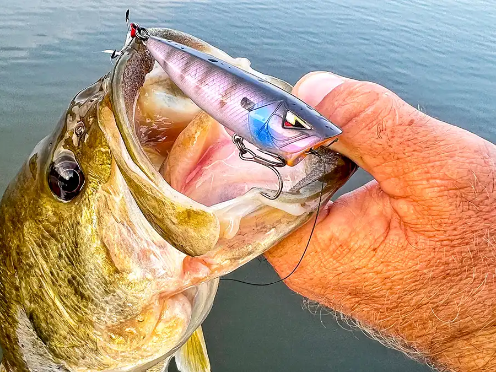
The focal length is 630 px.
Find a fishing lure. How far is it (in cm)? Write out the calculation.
Position in the image: (242, 104)
Endpoints: (125, 17), (314, 150)
Span in pixels = sqrt((314 - 125)^2 + (150 - 17)^2) = 231 px
Real span: about 7.5 cm
Distance from the camera = focal length * real span / span in pixels = 630 * 7.5 / 231 = 20.5 cm
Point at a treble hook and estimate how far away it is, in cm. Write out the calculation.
Position in the image: (262, 162)
Endpoints: (234, 134), (282, 190)
Span in pixels = sqrt((282 - 234)^2 + (190 - 134)^2) = 74 px
Real span: about 2.6 cm
Distance from the camera = focal length * real span / span in pixels = 630 * 2.6 / 74 = 22.1 cm
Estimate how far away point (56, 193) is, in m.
0.27
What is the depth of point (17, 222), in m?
0.28
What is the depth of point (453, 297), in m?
0.24
